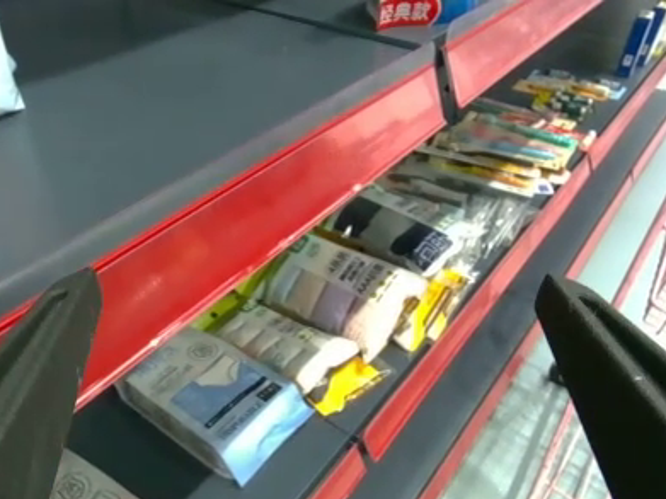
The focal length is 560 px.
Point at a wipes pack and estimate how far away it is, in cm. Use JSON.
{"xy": [215, 399], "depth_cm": 61.0}
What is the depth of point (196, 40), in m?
0.353
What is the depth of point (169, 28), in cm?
37.4
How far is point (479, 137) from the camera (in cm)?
107.8
